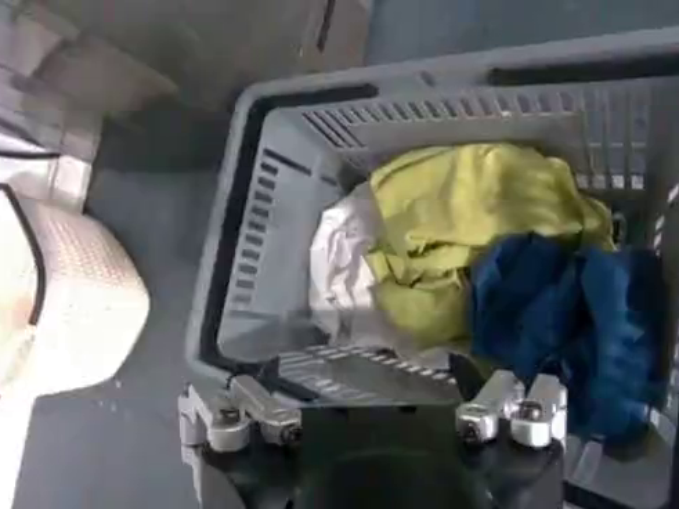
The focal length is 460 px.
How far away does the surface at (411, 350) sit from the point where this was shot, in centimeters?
44.7 centimeters
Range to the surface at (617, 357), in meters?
0.283 meters
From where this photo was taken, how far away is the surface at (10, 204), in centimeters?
65.5 centimeters
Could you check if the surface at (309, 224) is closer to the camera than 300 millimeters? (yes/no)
no
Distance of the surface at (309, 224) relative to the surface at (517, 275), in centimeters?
23.3 centimeters
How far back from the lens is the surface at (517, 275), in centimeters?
35.0 centimeters
